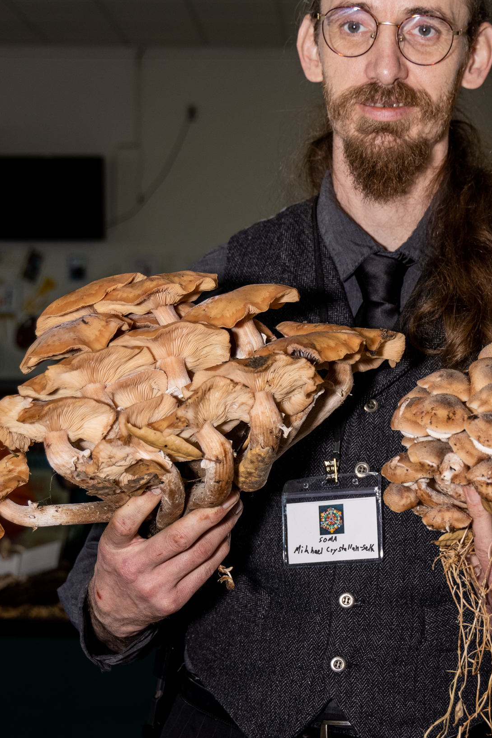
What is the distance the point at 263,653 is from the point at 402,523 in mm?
275

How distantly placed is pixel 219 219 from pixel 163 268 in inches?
21.0

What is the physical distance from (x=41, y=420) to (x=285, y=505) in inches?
18.1

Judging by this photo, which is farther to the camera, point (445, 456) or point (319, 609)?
point (319, 609)

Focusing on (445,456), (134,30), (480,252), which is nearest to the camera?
(445,456)

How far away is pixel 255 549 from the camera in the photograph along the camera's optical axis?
1.50 metres

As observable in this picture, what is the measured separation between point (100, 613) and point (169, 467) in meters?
0.37

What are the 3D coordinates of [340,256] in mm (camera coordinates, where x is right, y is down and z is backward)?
(152, -178, -1637)

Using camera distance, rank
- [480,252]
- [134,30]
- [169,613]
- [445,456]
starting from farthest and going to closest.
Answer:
[134,30] > [480,252] > [169,613] > [445,456]

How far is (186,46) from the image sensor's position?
7321mm

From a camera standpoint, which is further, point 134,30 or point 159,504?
point 134,30

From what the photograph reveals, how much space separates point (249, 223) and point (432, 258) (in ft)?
20.7

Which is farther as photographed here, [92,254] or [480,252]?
[92,254]

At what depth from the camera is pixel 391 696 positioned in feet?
4.51

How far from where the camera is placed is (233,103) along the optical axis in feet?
24.1

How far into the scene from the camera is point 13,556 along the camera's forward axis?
378 centimetres

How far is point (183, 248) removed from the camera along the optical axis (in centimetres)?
733

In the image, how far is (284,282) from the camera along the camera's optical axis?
5.46 ft

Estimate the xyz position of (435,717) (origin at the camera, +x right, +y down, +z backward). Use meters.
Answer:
(0.27, 0.49, -1.38)

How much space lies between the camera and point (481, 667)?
140 centimetres

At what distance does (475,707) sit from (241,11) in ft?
19.3

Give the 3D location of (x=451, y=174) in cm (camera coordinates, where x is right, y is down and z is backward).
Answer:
(34, -32, -167)

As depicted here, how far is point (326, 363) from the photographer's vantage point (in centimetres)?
117
